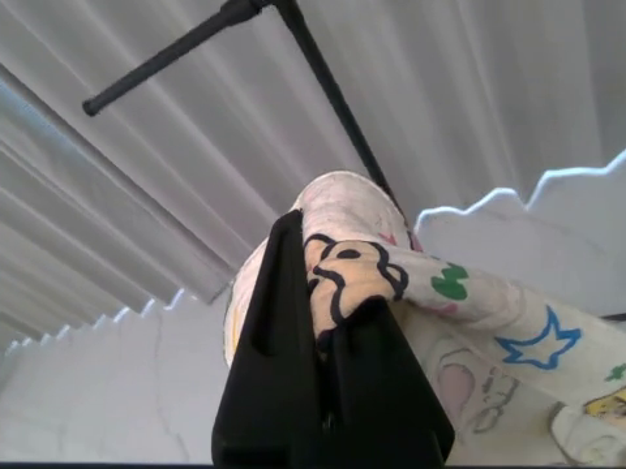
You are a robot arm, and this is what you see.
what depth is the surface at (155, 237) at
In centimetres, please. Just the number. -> 167.8
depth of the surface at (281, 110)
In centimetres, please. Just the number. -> 128.6
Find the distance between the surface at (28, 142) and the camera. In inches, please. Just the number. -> 52.4
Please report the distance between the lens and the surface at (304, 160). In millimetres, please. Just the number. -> 1433
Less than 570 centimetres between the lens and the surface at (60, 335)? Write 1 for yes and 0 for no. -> 1
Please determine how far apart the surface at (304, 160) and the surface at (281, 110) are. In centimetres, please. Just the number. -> 20.8
